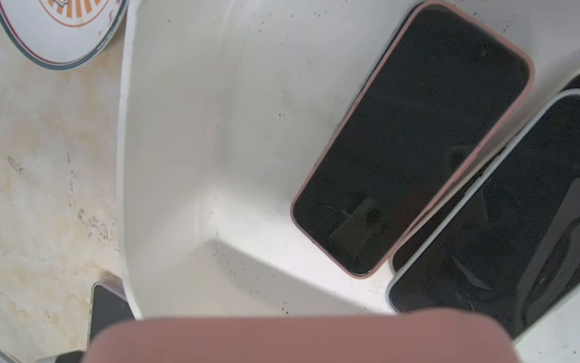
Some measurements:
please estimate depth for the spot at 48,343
about 42.1 centimeters
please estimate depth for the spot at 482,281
about 20.4 centimeters
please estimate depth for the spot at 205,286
about 27.5 centimeters
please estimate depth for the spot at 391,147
about 22.1 centimeters
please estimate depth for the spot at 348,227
about 23.5 centimeters
